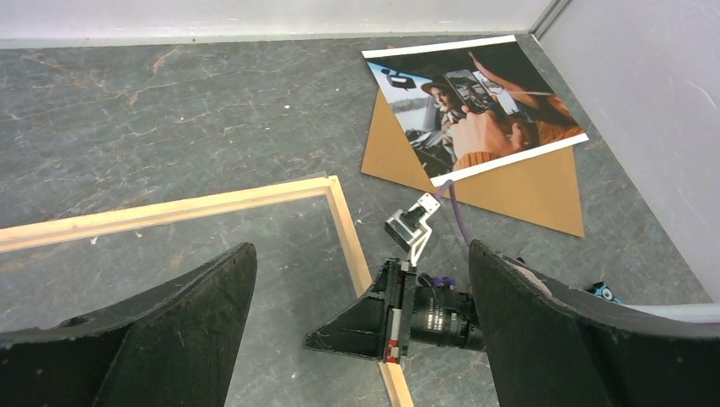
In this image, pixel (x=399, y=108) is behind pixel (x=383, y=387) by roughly 20.3 centimetres.
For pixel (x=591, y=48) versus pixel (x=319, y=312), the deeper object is pixel (x=591, y=48).
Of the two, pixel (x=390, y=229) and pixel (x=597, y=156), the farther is pixel (x=597, y=156).
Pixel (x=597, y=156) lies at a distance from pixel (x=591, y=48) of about 25.6 centimetres.
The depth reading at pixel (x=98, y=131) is 49.6 centimetres.
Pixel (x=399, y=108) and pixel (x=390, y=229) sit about 31.9 centimetres from each other.
